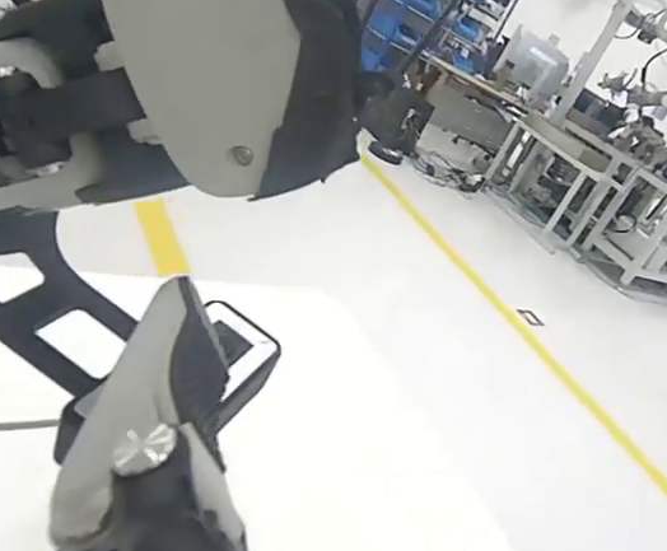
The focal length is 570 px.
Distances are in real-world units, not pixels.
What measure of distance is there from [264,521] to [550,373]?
85.44 inches

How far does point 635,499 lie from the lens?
185.5 cm

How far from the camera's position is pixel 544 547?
151.8cm

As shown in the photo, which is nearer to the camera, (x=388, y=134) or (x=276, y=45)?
(x=276, y=45)

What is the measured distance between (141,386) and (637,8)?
4862mm

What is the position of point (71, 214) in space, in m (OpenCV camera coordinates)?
(-0.751, -0.197, 1.960)

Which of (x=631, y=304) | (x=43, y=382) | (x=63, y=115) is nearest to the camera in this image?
(x=63, y=115)

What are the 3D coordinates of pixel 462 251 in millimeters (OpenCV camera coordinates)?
(732, -138, 3048)

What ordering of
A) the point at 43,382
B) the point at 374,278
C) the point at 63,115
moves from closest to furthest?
the point at 63,115 < the point at 43,382 < the point at 374,278

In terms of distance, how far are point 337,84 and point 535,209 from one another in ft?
14.304

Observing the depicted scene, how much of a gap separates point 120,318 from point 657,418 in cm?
274.3

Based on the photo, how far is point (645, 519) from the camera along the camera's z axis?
1.775 metres

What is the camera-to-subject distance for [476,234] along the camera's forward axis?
3.379 meters

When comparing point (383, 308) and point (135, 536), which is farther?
point (383, 308)

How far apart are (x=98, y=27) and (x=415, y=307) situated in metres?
2.253

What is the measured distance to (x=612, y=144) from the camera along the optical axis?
143.59 inches

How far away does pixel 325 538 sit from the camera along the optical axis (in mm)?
467

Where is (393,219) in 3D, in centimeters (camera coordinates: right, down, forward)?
(35.4, -30.5, 303.6)

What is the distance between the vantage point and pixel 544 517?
1.611 m

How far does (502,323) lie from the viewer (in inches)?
100.52

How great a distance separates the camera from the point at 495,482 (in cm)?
166.5

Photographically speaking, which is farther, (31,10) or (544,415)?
(544,415)

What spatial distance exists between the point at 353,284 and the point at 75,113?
7.090 feet
